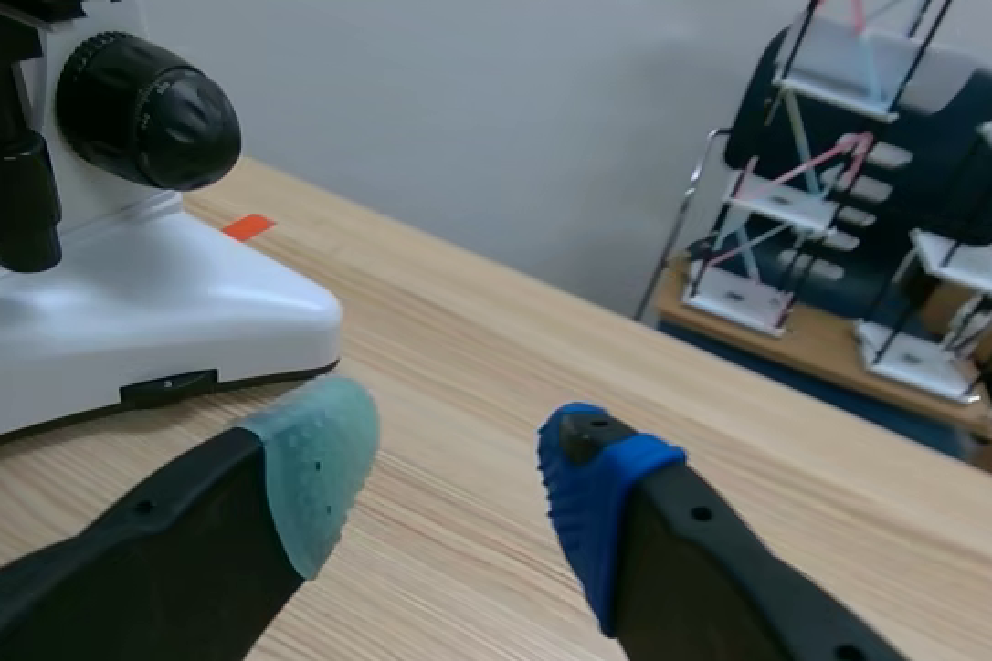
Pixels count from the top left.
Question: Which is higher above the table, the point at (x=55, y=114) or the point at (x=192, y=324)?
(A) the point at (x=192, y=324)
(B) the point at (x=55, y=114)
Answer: B

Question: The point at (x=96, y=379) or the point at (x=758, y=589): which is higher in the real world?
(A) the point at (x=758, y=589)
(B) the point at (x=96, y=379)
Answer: A

